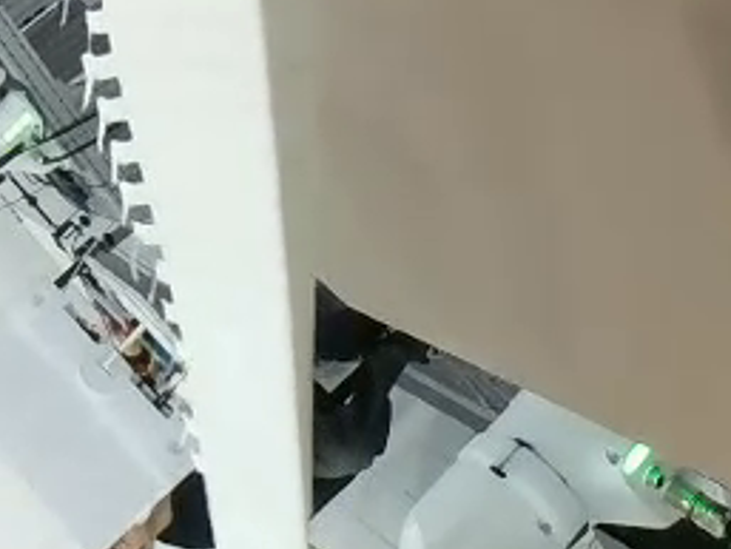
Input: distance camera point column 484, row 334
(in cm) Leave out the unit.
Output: 63.0
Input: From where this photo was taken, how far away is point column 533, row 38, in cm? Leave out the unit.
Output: 37.4
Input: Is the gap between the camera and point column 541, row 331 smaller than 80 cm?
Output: Yes
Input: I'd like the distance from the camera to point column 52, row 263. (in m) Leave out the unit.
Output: 2.374
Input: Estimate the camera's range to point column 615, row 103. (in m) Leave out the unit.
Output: 0.362
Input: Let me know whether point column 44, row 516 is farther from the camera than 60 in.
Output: Yes
